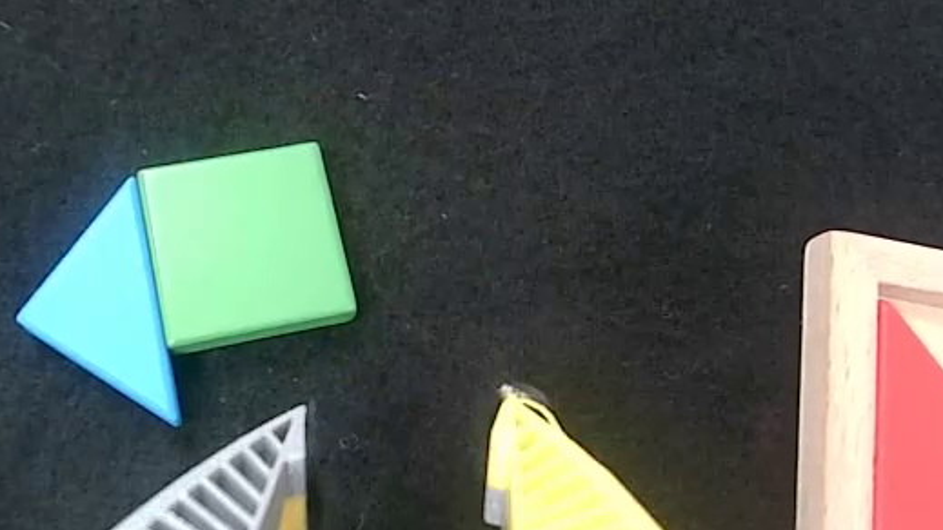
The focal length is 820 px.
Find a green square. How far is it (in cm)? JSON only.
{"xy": [246, 244], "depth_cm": 15.3}
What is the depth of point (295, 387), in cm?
15.7
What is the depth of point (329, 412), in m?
0.157
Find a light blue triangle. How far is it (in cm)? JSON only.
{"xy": [108, 318], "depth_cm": 14.8}
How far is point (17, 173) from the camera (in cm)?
16.0
